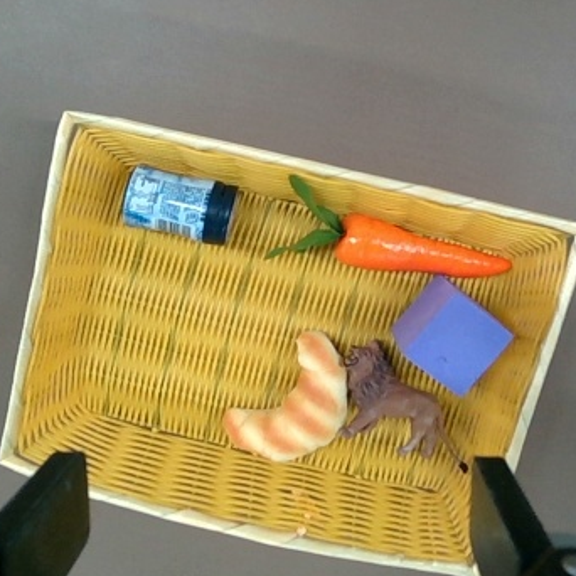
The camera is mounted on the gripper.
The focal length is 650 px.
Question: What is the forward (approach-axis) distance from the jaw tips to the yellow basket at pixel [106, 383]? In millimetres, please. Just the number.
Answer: 373

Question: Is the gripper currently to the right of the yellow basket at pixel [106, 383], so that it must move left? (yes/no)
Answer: Yes

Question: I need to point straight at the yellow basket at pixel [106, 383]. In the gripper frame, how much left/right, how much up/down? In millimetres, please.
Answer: left by 172, down by 110

